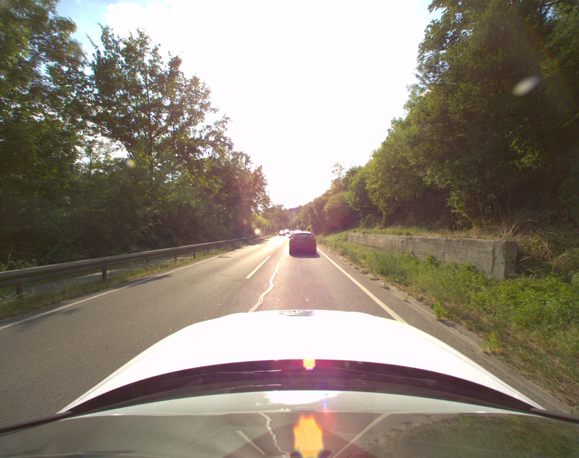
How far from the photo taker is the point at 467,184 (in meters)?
8.30

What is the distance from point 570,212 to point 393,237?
570 cm

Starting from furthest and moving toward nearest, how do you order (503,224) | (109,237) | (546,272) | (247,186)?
(247,186)
(109,237)
(503,224)
(546,272)

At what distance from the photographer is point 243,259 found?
11637mm

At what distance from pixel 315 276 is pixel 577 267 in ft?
18.0

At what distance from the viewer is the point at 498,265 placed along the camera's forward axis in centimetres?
517

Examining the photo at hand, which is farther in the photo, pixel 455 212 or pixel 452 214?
pixel 452 214

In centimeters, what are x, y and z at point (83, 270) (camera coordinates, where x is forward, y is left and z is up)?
(593, 575, -115)

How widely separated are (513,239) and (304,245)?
927 centimetres

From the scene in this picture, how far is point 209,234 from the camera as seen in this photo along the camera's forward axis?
2186 cm

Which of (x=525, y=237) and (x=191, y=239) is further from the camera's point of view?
(x=191, y=239)

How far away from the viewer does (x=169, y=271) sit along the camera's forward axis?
862 cm

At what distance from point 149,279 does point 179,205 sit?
1177 centimetres

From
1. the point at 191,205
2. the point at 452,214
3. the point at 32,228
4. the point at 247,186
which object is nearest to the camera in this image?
the point at 32,228

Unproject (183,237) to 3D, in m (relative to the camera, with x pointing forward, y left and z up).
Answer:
(18.18, 9.23, -0.79)

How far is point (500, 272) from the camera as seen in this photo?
4.76 metres

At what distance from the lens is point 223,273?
7.69 m

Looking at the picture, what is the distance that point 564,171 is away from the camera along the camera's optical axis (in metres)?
5.23

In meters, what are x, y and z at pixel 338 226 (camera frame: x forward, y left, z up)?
(34.15, -7.03, 0.15)

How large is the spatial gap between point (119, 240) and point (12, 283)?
320 inches

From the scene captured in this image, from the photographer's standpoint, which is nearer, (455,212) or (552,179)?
(552,179)

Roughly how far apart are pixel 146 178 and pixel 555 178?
1763 cm

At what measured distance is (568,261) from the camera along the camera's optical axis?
13.8ft
